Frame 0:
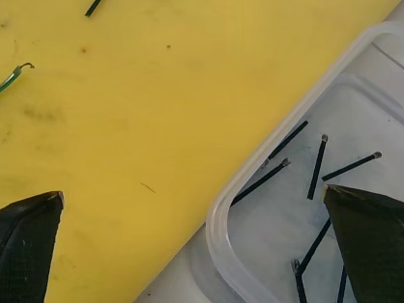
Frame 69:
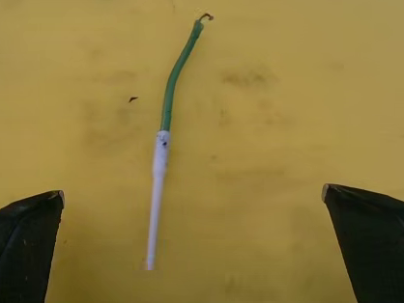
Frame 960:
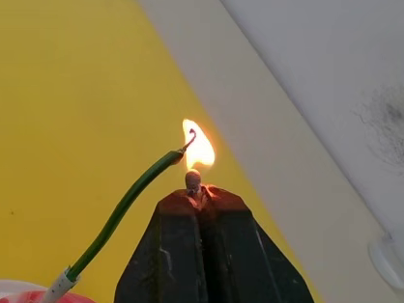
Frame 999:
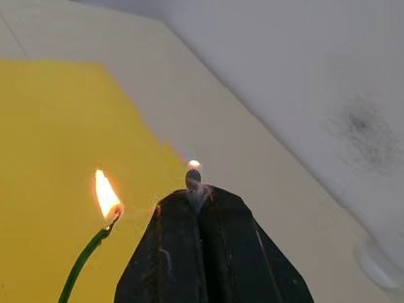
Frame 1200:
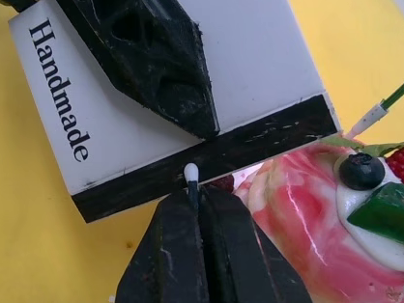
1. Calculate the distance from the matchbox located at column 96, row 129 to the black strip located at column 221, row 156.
4.1 centimeters
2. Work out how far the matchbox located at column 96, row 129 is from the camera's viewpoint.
11.9 centimeters
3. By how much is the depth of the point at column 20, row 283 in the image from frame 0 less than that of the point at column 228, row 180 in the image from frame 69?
5.0 centimeters
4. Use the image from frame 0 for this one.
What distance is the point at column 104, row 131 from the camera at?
18.7 centimeters
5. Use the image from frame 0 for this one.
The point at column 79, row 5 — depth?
21.9 centimeters
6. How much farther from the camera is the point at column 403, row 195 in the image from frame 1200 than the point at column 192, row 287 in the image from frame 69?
2.7 centimeters
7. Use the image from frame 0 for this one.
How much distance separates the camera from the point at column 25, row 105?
18.0 centimeters
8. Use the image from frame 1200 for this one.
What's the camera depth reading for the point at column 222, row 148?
11.6 centimeters
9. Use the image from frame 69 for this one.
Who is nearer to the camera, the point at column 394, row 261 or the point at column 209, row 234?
the point at column 394, row 261
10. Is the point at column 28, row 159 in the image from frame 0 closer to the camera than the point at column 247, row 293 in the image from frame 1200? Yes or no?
no
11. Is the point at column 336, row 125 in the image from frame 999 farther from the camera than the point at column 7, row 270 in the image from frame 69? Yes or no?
yes
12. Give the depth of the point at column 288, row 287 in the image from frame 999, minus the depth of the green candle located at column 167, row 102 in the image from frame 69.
-6.1 centimeters
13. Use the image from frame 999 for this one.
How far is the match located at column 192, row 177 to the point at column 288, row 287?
4.2 centimeters
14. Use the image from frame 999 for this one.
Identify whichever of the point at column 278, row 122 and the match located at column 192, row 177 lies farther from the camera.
the point at column 278, row 122
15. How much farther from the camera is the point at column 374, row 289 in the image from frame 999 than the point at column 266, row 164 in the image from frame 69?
39.9 centimeters
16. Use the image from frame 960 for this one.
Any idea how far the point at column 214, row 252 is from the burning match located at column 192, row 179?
3.0 centimeters
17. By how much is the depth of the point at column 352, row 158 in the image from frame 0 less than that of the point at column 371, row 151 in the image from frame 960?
45.4 centimeters
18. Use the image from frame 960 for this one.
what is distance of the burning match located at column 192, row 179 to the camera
9.9 centimeters
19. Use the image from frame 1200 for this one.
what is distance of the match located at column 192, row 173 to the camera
11.3 centimeters
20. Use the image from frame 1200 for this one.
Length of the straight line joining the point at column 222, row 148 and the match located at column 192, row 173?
1.2 centimeters
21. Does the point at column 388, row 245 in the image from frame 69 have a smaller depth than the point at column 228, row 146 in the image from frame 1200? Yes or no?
yes
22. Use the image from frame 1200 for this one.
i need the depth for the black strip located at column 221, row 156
11.6 centimeters
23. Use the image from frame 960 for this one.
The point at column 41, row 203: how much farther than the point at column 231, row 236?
17.1 centimeters
